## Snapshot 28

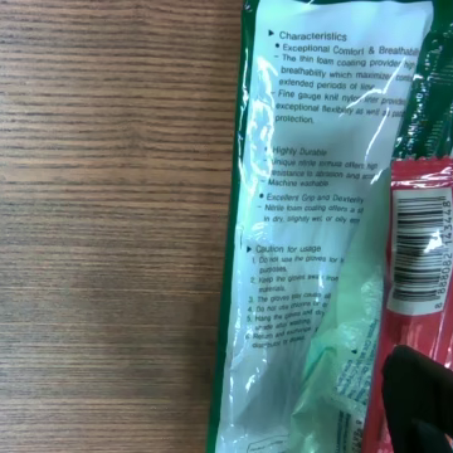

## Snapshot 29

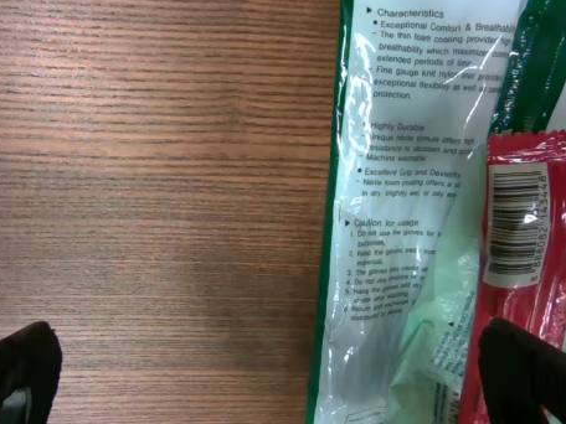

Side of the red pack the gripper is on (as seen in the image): left
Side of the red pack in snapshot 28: right.
